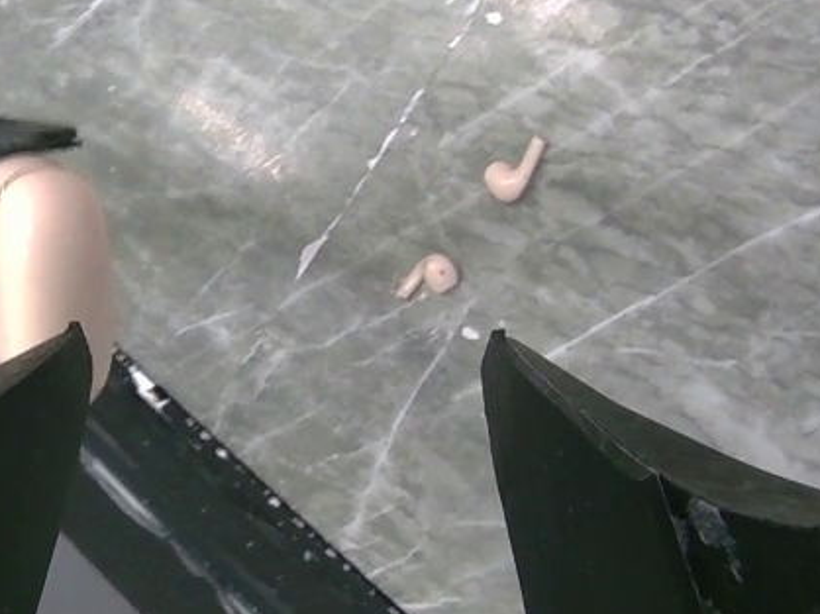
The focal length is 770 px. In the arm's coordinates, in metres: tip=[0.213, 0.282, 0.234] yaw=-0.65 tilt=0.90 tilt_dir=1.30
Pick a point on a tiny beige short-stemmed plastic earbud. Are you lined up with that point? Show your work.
Tiny beige short-stemmed plastic earbud: at (507, 181)
Spot straight below the gripper: (510, 270)
Gap right in the image ≈ 0.001 m
Gap up in the image ≈ 0.040 m
Image right, in the arm's axes = (cos(yaw), sin(yaw)) = (cos(-0.65), sin(-0.65)) = (0.796, -0.605)
Image up, in the arm's axes = (-sin(yaw), cos(yaw)) = (0.605, 0.796)
Move = gap right × image right + gap up × image up = 0.001 × (0.796, -0.605) + 0.040 × (0.605, 0.796) = (0.025, 0.031) m
Target = tip + move = (0.213, 0.282) + (0.025, 0.031) = (0.238, 0.313) m
Distance to move = √(0.025² + 0.031²) = 0.040 m
Lined up (within 0.02 m)? 0.040 ≥ 0.02, so no
